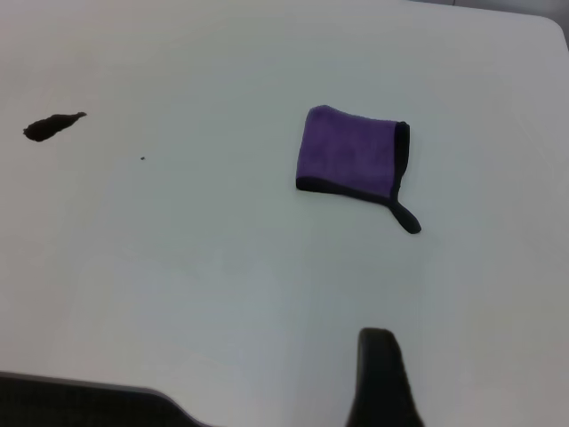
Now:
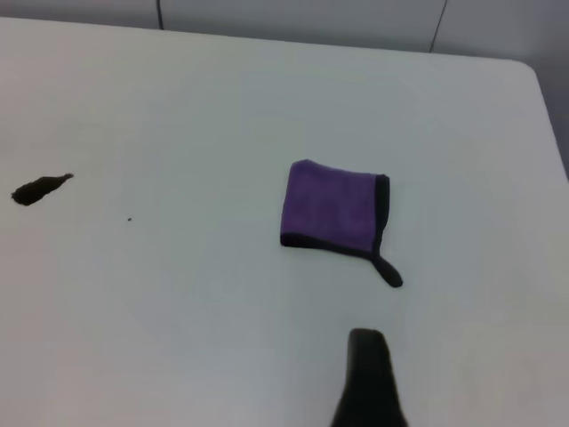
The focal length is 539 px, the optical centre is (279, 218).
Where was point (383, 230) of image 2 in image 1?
[402, 177]
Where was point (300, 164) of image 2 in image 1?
[318, 109]
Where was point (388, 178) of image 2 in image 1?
[408, 126]
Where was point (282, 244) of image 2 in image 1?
[297, 187]
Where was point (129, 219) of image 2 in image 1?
[141, 158]
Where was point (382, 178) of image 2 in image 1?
[402, 125]
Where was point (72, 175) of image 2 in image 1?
[85, 114]
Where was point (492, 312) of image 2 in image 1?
[511, 261]
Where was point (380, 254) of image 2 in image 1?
[399, 201]
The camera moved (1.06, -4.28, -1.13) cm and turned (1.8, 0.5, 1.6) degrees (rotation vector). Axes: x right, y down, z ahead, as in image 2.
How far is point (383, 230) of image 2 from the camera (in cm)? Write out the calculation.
In image 1: (402, 177)
Lens distortion: small
Corrected for the turn = (402, 177) rotated by (-1.8, -0.5, -1.6) degrees = (396, 191)
Disparity in y = 191 - 230 = -39 px
Pixels from centre = 191 - 218 = -27 px
Depth = (focal length · move down - pixels from centre · move ahead) / disparity = (539 · (-4.28) - (-27) · (-1.13)) / (-39) = (-2306.92 - 30.51) / (-39) = -2337.43 / (-39) = 59.9 cm
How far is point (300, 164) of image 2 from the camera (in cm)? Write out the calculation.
In image 1: (318, 109)
Lens distortion: small
Corrected for the turn = (318, 109) rotated by (-1.8, -0.5, -1.6) degrees = (310, 126)
Disparity in y = 126 - 164 = -38 px
Pixels from centre = 126 - 218 = -92 px
Depth = (focal length · move down - pixels from centre · move ahead) / disparity = (539 · (-4.28) - (-92) · (-1.13)) / (-38) = (-2306.92 - 103.96) / (-38) = -2410.88 / (-38) = 63.4 cm
